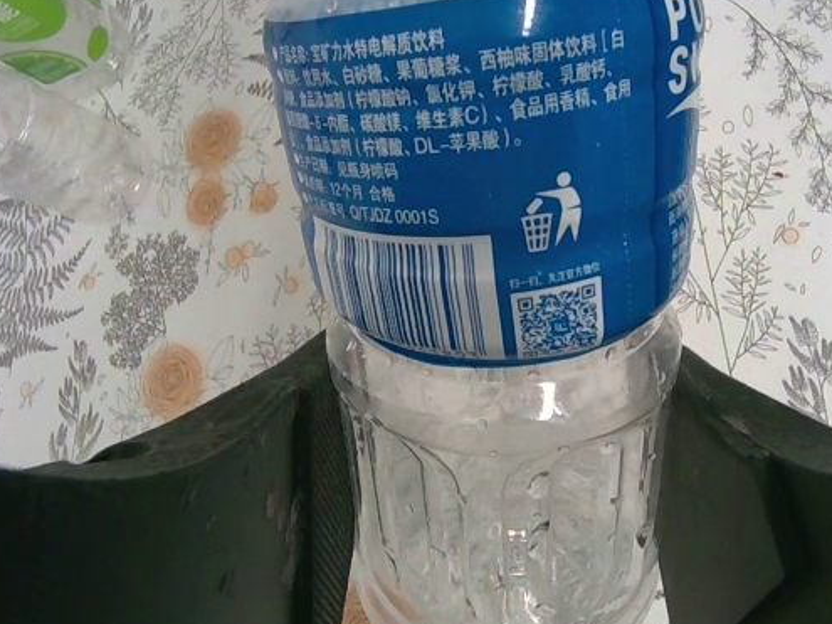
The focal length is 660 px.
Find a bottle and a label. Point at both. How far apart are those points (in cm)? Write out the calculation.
Bottle: at (37, 148), depth ≈ 33.9 cm
Label: at (493, 145), depth ≈ 7.2 cm
Difference across the image ≈ 24.1 cm
Depth difference = 33.9 − 7.2 = 26.7 cm
Total distance = √(difference across the image² + depth difference²) = √(24.1² + 26.7²) = 36.0 cm
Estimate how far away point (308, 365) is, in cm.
10.9
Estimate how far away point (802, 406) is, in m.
0.295
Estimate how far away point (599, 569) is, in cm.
10.6
